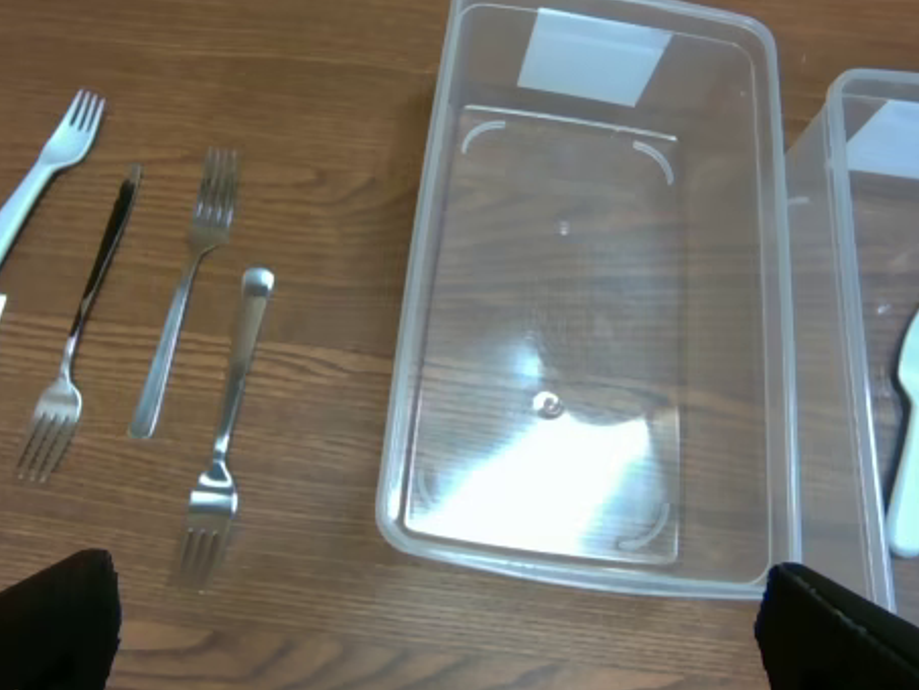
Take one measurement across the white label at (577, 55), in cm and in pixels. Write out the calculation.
Real size ≈ 8.0 cm
Edges: (528, 46), (654, 70)
Size in the image = sqrt((654 - 528)^2 + (70 - 46)^2) = 128 px
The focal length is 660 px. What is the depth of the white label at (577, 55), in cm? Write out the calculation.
Depth = focal length * real size / size in the image = 660 * 8.0 / 128 = 41.2 cm
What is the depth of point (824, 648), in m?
0.080
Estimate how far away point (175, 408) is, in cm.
37.5
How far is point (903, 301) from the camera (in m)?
0.434
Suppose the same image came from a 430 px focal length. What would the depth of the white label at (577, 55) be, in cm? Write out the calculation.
Depth = focal length * real size / size in the image = 430 * 8.0 / 128 = 26.9 cm
